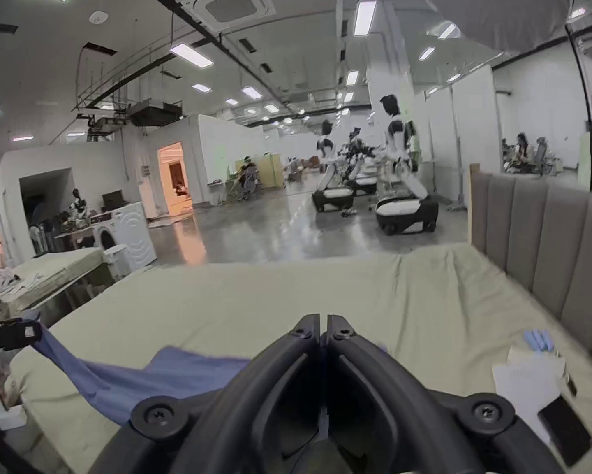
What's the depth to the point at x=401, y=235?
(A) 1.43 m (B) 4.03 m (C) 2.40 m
C
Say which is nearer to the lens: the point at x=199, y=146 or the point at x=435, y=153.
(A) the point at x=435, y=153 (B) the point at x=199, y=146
A
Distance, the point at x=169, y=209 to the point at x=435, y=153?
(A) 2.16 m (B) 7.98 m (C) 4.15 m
B
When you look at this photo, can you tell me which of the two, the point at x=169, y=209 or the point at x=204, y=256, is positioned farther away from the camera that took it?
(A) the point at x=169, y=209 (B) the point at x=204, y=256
A
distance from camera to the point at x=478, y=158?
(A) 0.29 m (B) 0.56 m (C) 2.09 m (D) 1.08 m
C
